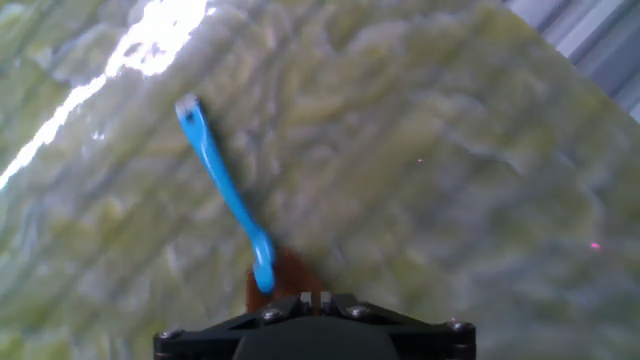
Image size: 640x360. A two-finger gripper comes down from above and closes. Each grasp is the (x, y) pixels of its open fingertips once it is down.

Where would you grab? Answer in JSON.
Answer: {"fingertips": [[224, 213], [255, 192]]}

